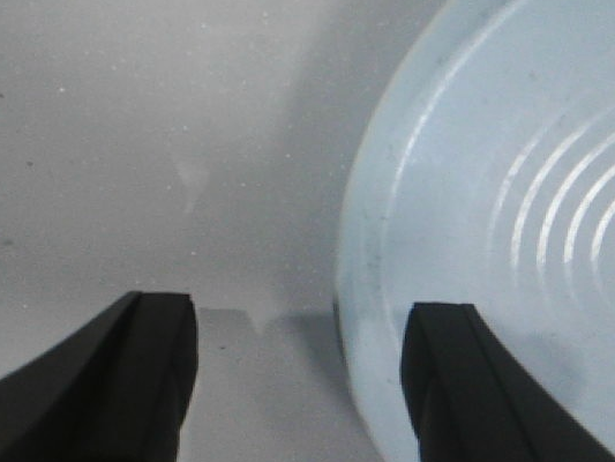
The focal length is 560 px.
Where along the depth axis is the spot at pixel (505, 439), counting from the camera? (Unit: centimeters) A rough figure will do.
8 centimeters
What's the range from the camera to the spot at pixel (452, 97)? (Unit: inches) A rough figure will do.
5 inches
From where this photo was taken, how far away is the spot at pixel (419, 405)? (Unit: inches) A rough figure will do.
4 inches
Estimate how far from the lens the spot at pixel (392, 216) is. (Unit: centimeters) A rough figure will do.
15 centimeters
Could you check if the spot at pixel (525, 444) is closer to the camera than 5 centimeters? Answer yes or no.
no
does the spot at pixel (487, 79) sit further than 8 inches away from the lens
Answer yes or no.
no
